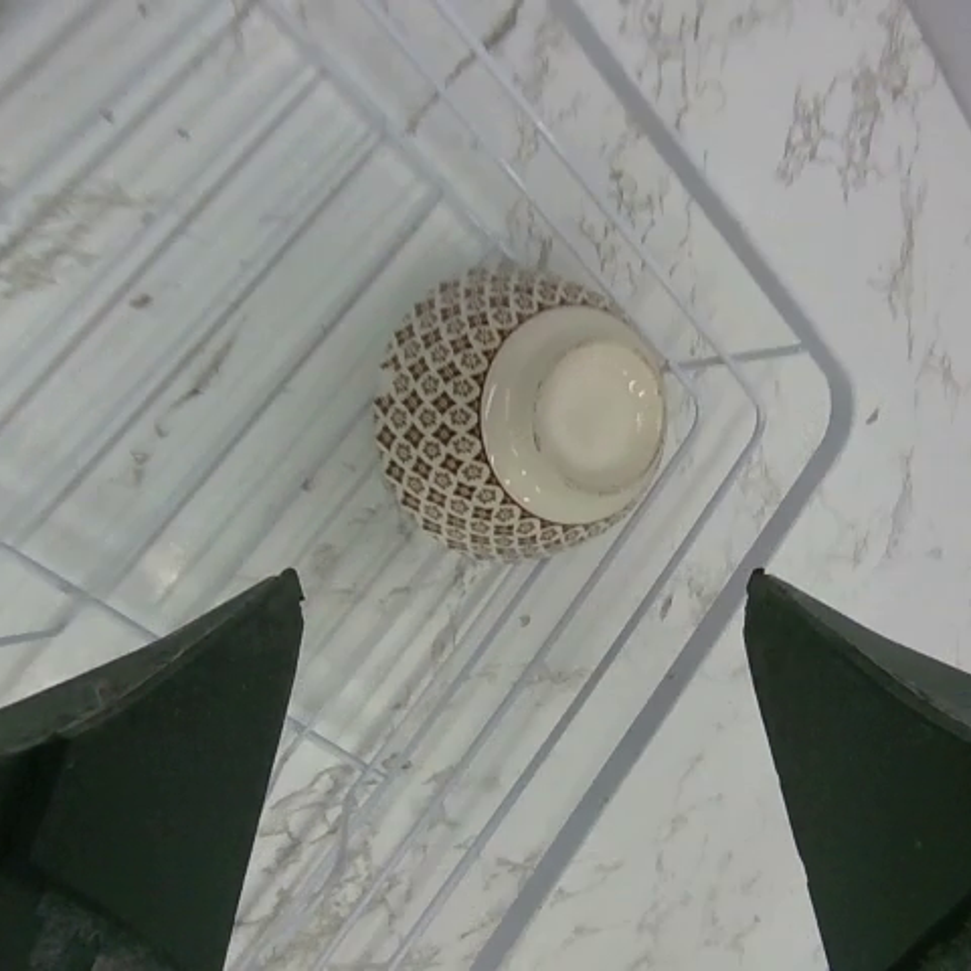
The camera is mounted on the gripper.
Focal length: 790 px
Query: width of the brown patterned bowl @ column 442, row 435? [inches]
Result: About 4.0 in
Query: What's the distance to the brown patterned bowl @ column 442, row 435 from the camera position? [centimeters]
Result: About 26.1 cm
